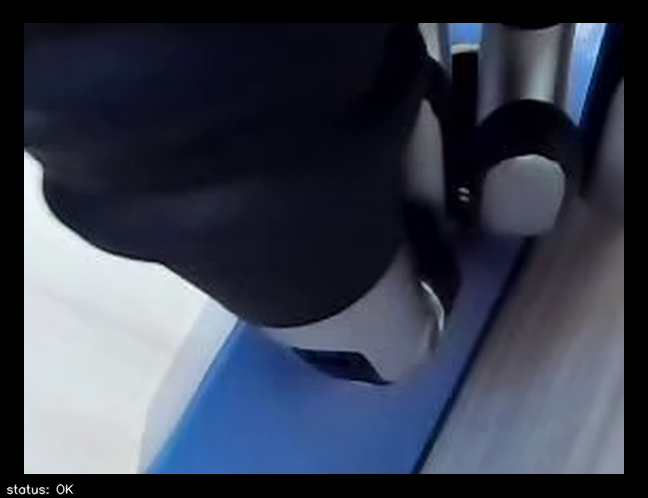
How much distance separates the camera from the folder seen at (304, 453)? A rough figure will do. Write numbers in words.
thirteen centimetres

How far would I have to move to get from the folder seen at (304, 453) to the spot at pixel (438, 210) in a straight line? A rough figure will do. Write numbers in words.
six centimetres

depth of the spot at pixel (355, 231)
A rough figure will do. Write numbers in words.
eight centimetres

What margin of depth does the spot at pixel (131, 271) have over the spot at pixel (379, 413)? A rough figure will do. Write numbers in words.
twenty-one centimetres

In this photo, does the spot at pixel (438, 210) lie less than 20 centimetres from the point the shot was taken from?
yes

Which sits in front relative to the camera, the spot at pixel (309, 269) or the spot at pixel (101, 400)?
the spot at pixel (309, 269)

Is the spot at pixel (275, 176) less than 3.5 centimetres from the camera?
no

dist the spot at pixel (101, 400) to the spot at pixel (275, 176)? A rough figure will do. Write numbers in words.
thirty centimetres

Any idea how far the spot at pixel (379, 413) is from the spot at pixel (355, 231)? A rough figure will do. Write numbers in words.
seven centimetres

